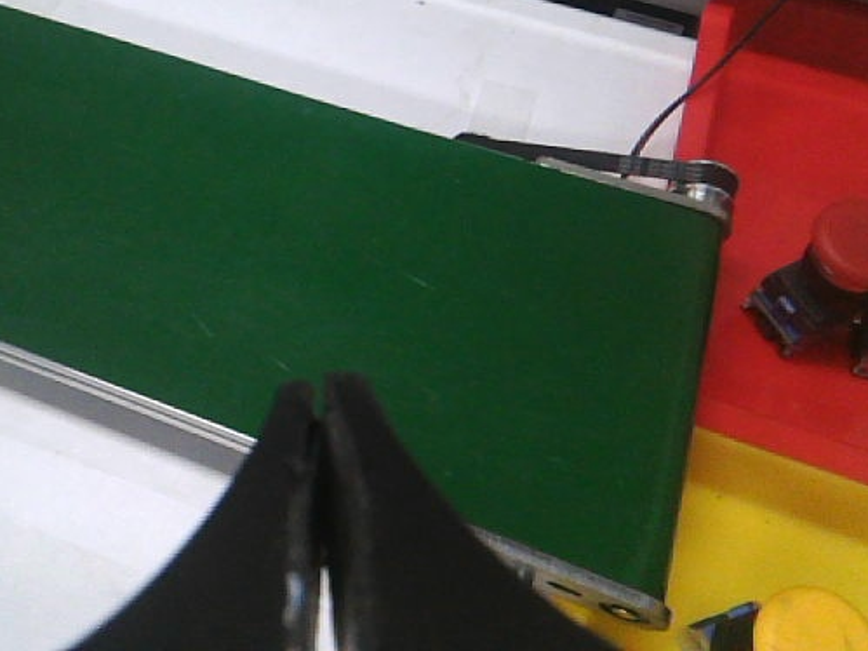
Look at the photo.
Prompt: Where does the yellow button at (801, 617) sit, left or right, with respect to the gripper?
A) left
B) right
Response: B

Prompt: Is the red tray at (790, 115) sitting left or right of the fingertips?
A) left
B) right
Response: B

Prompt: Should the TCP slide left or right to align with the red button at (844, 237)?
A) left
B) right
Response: B

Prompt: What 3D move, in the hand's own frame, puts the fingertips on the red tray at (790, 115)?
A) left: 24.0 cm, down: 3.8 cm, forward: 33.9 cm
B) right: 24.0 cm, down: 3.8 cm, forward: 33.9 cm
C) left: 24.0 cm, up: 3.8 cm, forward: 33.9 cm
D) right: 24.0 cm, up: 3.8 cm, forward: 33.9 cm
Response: B

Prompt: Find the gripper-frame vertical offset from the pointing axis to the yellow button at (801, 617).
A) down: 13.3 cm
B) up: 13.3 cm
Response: A

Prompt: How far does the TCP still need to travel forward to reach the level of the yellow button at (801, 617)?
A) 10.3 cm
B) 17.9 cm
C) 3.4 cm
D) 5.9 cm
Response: A

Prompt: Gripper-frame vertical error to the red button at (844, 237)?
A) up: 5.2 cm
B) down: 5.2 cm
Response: B

